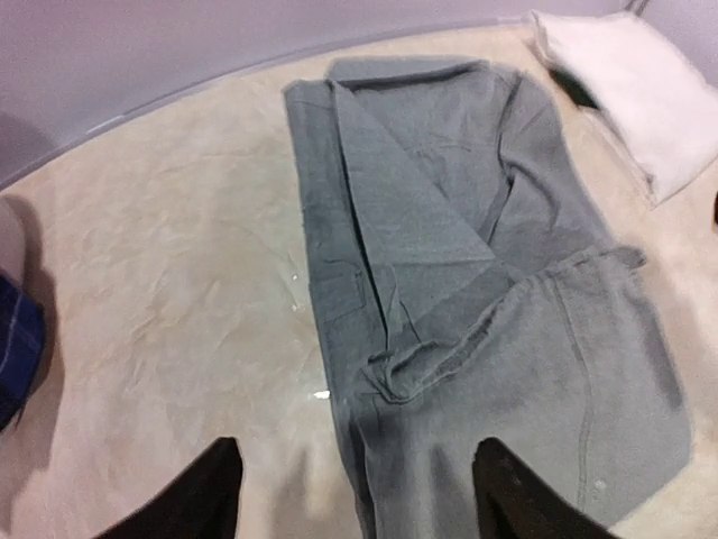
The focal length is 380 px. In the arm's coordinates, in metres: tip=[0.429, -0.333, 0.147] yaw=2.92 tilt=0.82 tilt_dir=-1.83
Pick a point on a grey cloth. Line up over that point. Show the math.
Grey cloth: pixel (462, 305)
Spot straight below the gripper: (348, 433)
Offset right in the picture ≈ 0.070 m
Offset up in the picture ≈ 0.075 m
Picture right, in the arm's axes = (cos(yaw), sin(yaw)) = (cos(2.92), sin(2.92)) = (-0.976, 0.220)
Picture up, in the arm's axes = (-sin(yaw), cos(yaw)) = (-0.220, -0.976)
Move = offset right * picture right + offset up * picture up = 0.070 * (-0.976, 0.220) + 0.075 * (-0.220, -0.976) = (-0.085, -0.058) m
Goal = tip + move = (0.429, -0.333) + (-0.085, -0.058) = (0.344, -0.391) m
Length of the move = sqrt((-0.085)^2 + (-0.058)^2) = 0.103 m
Already lined up (within 0.02 m)? 0.103 >= 0.02, so no
